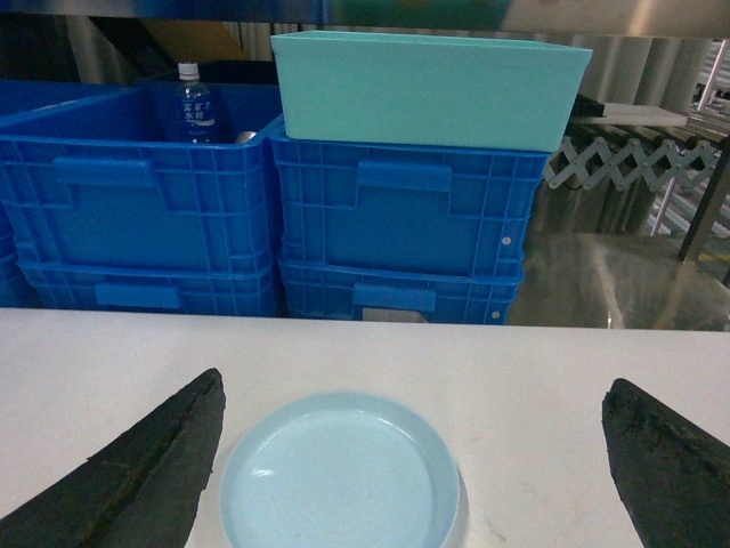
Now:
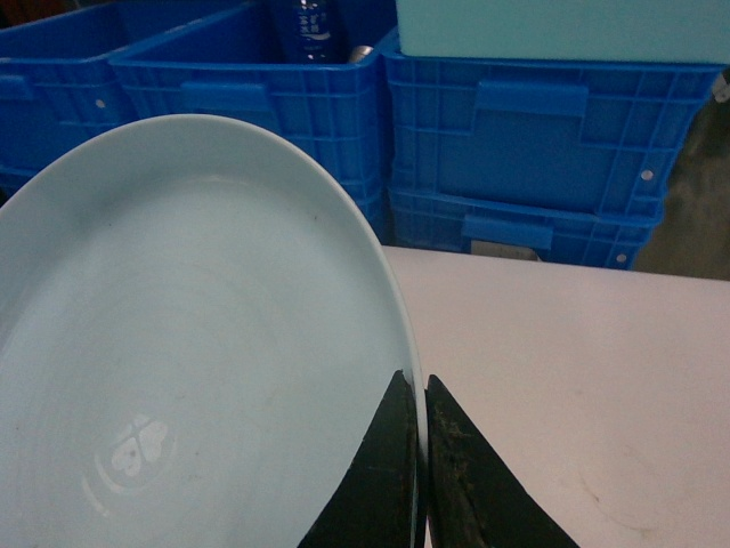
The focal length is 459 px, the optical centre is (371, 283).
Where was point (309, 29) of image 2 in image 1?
[193, 115]
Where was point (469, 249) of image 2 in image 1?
[361, 316]
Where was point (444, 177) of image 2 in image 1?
[332, 248]
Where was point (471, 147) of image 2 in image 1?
[356, 220]
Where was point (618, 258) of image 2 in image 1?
[493, 315]
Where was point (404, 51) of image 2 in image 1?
[289, 135]
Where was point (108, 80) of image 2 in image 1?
out of view
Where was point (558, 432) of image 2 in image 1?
[461, 479]
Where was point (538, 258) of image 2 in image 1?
[425, 320]
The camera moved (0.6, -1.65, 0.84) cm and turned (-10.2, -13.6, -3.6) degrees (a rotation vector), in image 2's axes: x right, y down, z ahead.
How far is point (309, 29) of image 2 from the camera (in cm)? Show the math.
Match in image 1: (193, 115)
Lens distortion: small
Corrected for the turn = (193, 115) rotated by (10.2, 13.6, 3.6) degrees = (314, 20)
Shift in y = 20 − 29 = -9 px, too small to triangulate
Depth by eye ≈ 73.6 cm
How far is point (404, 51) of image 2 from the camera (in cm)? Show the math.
Match in image 1: (289, 135)
Lens distortion: small
Corrected for the turn = (289, 135) rotated by (10.2, 13.6, 3.6) degrees = (410, 39)
Shift in y = 39 − 51 = -12 px
Pixels from centre = 39 − 283 = -244 px
Depth = (focal length × move down − pixels from centre × move ahead) ÷ shift = (459 × (-1.65) − (-244) × 0.84) ÷ (-12) = (-757.35 − (-204.96)) ÷ (-12) = -552.39 ÷ (-12) = 46.0 cm
